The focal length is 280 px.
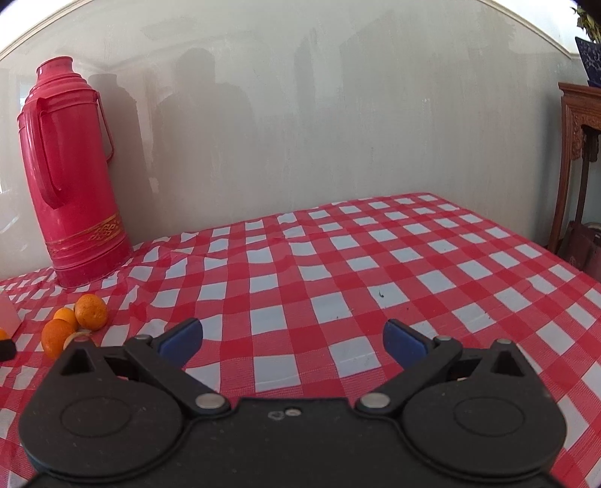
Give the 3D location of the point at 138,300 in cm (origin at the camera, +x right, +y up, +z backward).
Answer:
(-17.6, -5.2, -28.1)

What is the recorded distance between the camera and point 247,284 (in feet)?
0.97

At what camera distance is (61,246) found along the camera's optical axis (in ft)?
1.01

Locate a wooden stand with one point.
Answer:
(578,150)

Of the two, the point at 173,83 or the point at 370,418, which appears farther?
the point at 173,83

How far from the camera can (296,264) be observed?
323mm

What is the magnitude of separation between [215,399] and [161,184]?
1.591 feet

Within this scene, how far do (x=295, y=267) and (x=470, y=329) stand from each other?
7.76 inches

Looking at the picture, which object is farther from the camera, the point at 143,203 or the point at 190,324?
the point at 143,203

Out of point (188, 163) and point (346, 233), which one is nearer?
point (346, 233)

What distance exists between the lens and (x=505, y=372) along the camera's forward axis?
6.7cm

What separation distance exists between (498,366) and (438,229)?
13.01 inches

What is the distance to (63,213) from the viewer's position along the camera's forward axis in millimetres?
294

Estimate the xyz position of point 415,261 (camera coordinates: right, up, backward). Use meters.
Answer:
(0.137, -0.008, -0.296)

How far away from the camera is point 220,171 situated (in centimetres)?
47.2

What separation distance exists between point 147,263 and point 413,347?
1.233 ft

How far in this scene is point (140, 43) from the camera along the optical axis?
13.36 inches

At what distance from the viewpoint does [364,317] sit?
0.742 feet
